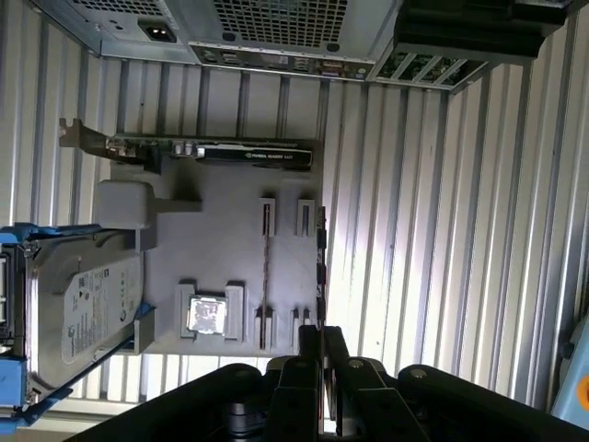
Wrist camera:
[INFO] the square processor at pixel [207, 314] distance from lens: 0.35 meters.
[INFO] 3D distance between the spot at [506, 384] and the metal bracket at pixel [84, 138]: 0.44 meters.
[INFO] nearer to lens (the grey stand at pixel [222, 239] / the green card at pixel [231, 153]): The green card.
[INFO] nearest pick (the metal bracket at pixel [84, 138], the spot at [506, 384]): The metal bracket at pixel [84, 138].
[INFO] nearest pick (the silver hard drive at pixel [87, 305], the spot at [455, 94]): The silver hard drive at pixel [87, 305].
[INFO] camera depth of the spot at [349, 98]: 0.35 meters.
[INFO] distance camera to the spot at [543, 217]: 0.36 meters.
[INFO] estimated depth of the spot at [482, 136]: 0.36 meters.
